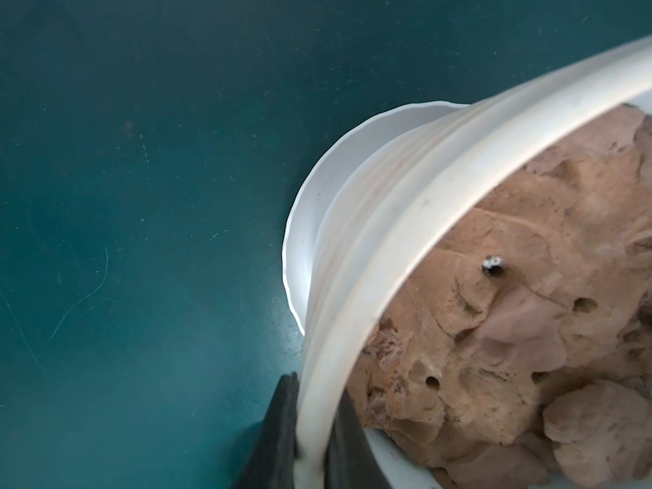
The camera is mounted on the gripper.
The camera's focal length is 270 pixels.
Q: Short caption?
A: White pot filled with lumpy brown material
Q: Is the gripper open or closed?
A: It looks closed on the pot's rim, with a finger on each side.
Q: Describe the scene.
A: A white pot filled with a lumpy brown, clay-like mass sits over a white saucer with a wavy edge. The surface beneath is dark teal with a few scratches. Dark gripper fingers are on either side of the pot's rim at the bottom of the view.
Q: which of the surface at (172, 417) and the surface at (352, 92) does the camera see from farther away
A: surface at (172, 417)
Q: How far off is the big lumpy brown mass at (540, 296) from the white saucer at (298, 236)? In inches, please. Number only.
A: 6.0
Q: From the camera, how far is the white saucer at (298, 236)? In inches, please. Number only.
A: 8.7
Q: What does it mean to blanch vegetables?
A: Boil briefly, then chill in ice water
